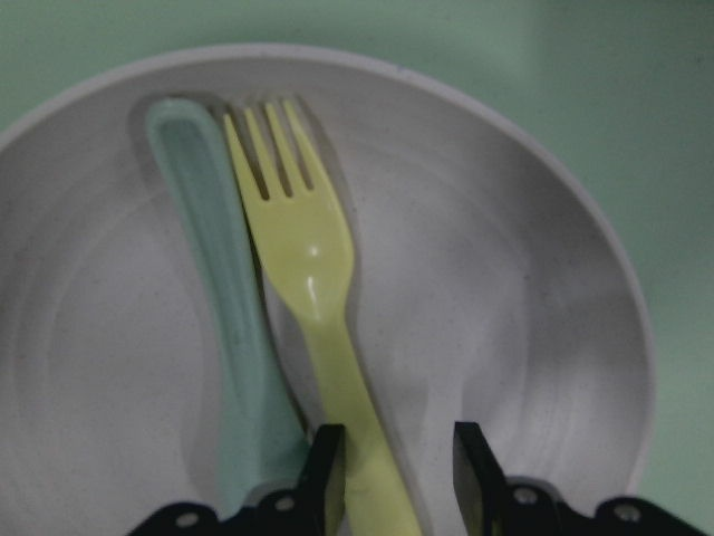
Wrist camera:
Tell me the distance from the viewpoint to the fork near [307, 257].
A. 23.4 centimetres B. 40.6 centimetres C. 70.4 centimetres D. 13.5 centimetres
D
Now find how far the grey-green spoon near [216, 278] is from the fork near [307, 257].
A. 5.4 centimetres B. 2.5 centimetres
B
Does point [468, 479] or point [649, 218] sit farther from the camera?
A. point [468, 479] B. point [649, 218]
B
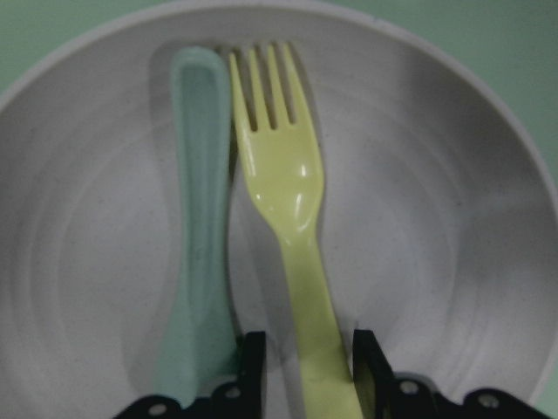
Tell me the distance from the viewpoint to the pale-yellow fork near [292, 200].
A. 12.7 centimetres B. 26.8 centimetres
A
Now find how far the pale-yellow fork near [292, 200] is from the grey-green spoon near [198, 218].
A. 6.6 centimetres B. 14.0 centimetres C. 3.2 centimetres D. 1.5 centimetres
C
